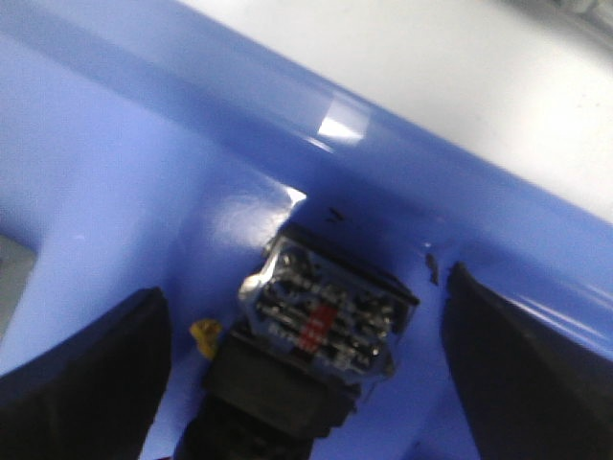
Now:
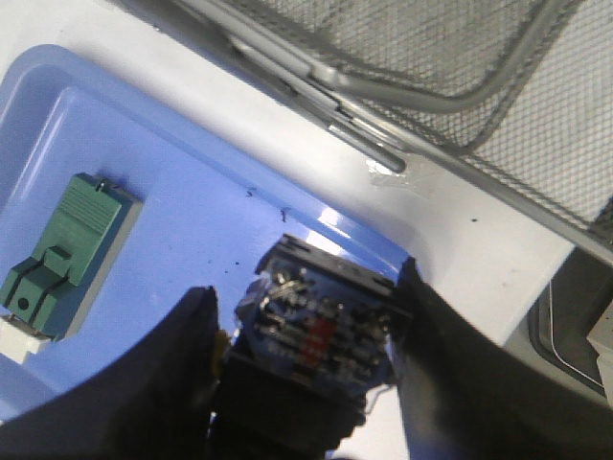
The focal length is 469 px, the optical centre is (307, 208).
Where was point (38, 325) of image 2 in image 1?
out of view
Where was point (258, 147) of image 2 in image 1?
[343, 86]
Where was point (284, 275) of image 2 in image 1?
moved
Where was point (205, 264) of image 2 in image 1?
hidden
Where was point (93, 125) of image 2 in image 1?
out of view
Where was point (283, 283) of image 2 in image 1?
moved
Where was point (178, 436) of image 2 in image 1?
on the gripper
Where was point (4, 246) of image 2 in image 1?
out of view
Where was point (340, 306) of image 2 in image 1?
moved
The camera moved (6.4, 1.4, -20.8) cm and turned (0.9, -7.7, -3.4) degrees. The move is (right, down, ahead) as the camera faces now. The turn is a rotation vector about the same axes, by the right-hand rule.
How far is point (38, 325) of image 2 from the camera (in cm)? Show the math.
In image 1: out of view, so can't triangulate
Depth ≈ 31.8 cm
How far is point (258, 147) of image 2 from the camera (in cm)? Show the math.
In image 1: (343, 86)
Lens distortion: small
Corrected for the turn = (343, 86) rotated by (-0.9, 7.7, 3.4) degrees = (414, 96)
Disparity in x = 414 − 258 = 156 px
Pixels from centre = 414 − 307 = 107 px
Depth = (focal length × move right − pixels from centre × move ahead) / disparity = (469 × 6.4 − 107 × (-20.8)) / 156 = (3001.6 − (-2225.6)) / 156 = 5227.2 / 156 = 33.5 cm
